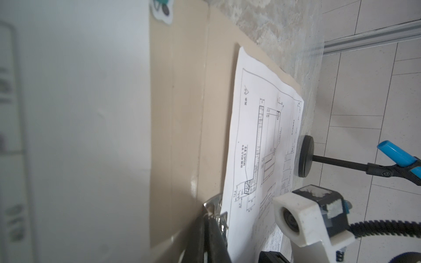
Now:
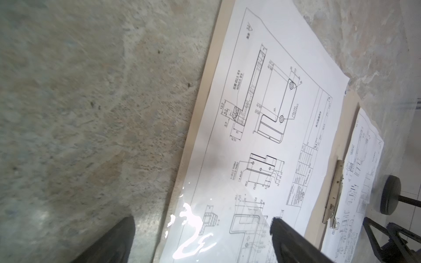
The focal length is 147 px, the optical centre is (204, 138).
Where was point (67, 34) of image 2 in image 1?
out of view
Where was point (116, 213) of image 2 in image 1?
out of view
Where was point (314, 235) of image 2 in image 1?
out of view
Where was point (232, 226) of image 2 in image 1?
out of view
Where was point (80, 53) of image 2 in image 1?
out of view
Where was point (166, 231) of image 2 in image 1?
out of view
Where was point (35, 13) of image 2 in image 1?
out of view
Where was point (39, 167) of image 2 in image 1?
out of view
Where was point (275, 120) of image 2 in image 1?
moved
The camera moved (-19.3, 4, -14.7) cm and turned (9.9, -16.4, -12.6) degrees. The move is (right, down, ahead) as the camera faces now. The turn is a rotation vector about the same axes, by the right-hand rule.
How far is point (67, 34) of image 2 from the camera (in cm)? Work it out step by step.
Match in image 1: out of view, so can't triangulate
Depth by eye ≈ 7.0 cm
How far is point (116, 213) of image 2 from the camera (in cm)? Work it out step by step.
Match in image 1: out of view, so can't triangulate
Depth by eye ≈ 8.9 cm
